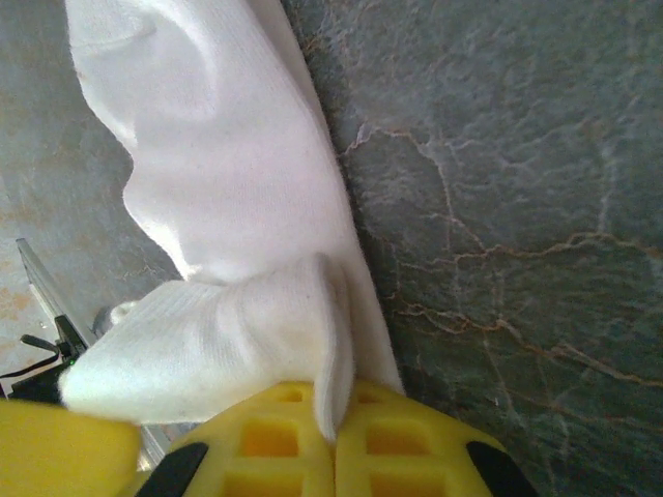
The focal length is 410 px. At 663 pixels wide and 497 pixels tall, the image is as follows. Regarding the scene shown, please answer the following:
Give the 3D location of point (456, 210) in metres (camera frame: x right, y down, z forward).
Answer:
(0.021, -0.006, 0.071)

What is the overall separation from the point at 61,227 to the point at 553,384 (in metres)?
0.369

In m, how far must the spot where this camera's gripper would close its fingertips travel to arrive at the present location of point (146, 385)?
0.049

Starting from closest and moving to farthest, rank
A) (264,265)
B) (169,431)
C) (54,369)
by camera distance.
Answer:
(264,265) < (169,431) < (54,369)

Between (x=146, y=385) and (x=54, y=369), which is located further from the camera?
(x=54, y=369)

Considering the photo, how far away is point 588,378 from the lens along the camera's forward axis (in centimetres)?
6.3

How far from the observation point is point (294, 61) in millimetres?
84

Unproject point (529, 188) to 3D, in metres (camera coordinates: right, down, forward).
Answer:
(0.029, -0.008, 0.061)

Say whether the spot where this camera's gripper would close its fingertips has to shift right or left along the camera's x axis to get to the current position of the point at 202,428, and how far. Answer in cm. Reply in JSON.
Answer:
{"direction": "left", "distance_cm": 2.3}

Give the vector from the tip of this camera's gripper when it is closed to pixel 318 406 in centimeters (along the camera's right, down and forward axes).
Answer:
(-0.3, -0.6, -2.0)

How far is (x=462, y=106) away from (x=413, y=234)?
0.025 metres

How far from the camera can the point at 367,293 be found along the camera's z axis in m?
0.088

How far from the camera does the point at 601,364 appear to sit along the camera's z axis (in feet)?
0.199

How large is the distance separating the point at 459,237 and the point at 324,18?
0.050 metres

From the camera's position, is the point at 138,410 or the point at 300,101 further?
the point at 138,410

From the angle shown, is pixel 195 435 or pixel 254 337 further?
pixel 254 337

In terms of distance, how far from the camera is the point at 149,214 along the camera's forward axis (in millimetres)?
119

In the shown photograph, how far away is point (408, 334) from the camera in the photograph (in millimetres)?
87

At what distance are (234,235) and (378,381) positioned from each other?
50 millimetres

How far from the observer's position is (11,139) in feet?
1.218

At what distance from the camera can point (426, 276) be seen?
0.261 feet

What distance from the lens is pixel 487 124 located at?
0.204 ft

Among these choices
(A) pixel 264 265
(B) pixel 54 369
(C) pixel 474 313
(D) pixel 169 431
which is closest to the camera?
(C) pixel 474 313

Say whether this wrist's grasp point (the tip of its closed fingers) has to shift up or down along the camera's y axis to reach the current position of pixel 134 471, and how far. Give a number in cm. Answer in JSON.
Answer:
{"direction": "down", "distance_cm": 2.2}

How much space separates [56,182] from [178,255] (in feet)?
0.789

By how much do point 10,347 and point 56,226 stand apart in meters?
0.445

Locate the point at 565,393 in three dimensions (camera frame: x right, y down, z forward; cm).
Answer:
(3.8, 2.5, 6.6)
